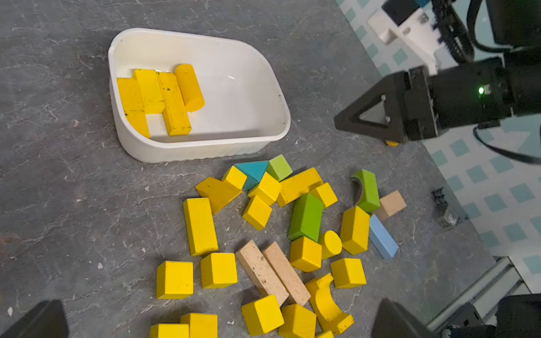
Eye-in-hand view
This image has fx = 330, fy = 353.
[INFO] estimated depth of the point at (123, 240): 33.7 cm.
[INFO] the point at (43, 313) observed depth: 8.1 cm.
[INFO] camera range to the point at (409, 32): 35.7 cm.
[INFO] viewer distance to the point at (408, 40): 35.8 cm.
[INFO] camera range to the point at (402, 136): 35.9 cm.
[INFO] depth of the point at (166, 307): 34.0 cm.
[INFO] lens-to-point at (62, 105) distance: 35.2 cm.
